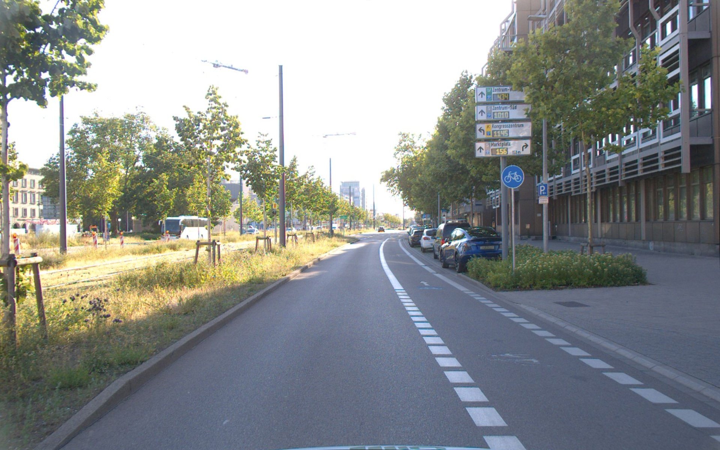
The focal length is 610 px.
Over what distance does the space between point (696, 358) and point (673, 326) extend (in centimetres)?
265

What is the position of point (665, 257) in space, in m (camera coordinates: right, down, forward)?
(12.14, 1.39, 24.57)

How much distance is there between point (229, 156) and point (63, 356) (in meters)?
11.5

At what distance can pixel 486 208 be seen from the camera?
69196 mm

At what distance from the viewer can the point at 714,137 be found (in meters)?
23.8

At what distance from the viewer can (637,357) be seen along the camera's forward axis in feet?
23.8

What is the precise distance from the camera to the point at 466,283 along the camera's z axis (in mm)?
17832

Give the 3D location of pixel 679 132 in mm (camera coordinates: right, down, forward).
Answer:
(12739, -3427, 24573)

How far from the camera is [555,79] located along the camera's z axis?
702 inches

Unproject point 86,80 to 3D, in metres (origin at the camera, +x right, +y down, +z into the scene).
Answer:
(-3.46, -1.67, 7.49)

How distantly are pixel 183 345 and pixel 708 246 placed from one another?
23.8 meters

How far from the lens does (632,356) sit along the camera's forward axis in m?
7.28

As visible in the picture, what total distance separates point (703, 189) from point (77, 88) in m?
25.0

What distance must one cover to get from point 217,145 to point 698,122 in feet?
64.9

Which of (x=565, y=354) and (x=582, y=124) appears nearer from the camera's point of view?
(x=565, y=354)

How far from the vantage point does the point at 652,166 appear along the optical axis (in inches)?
1075

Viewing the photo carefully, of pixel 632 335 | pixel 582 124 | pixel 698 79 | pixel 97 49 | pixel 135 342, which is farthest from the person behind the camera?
pixel 698 79

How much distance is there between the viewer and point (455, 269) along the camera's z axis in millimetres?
23841

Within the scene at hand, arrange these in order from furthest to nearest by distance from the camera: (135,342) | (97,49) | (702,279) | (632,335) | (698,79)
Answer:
(698,79) > (702,279) > (632,335) > (97,49) > (135,342)

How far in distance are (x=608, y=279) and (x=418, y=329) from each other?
879cm

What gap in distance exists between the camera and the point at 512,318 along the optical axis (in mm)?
10399

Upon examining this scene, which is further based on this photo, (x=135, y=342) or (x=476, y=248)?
(x=476, y=248)

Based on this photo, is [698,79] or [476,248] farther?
[698,79]
